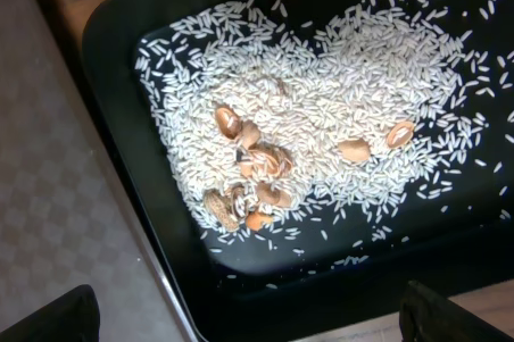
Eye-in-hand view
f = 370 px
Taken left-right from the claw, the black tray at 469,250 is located 130 millimetres right.
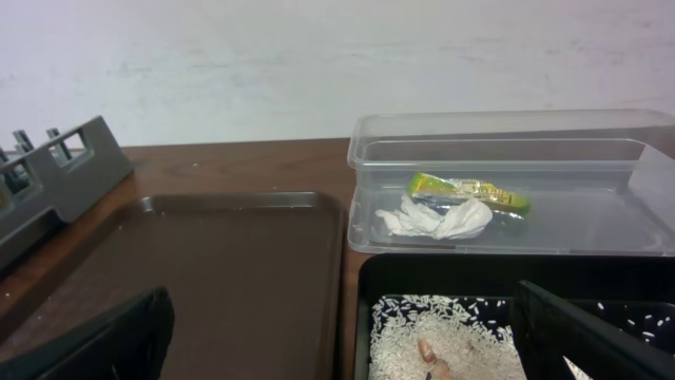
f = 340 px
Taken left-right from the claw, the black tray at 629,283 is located 237 millimetres right.
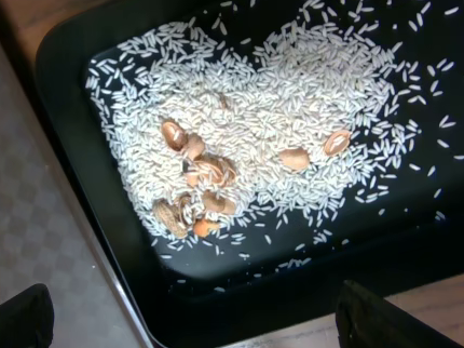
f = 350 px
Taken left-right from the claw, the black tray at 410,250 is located 133 millimetres right.
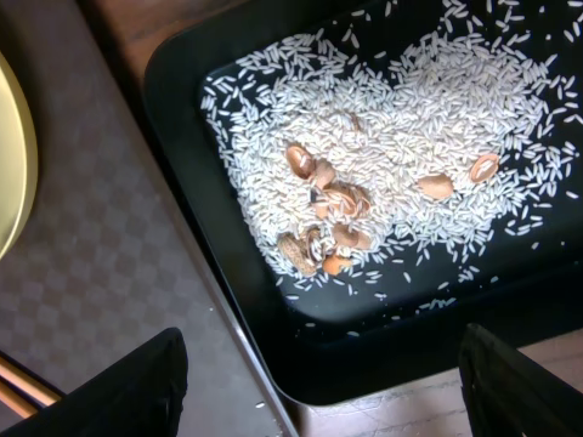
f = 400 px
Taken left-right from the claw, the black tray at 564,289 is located 132 millimetres right.
